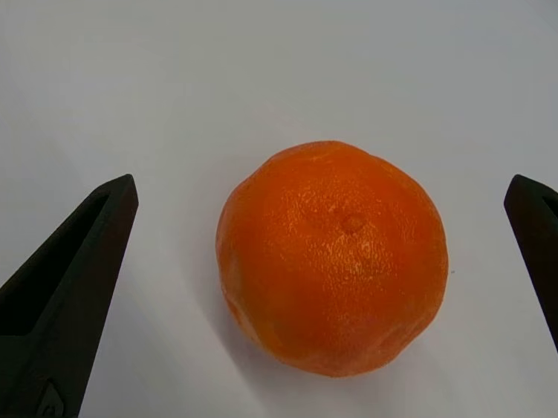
[request] Does point (281,31) lie farther from the camera than the orange at (329,260)? True or false?
[reply] True
